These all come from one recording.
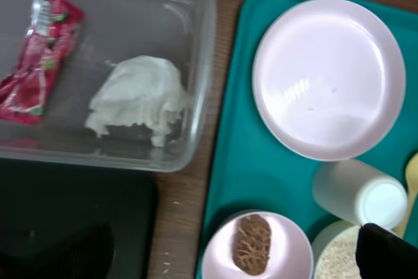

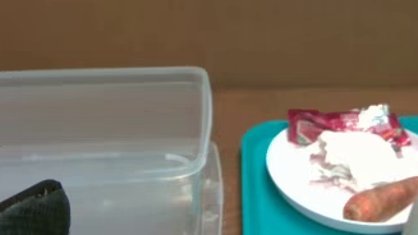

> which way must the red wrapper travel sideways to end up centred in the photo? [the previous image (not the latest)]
right
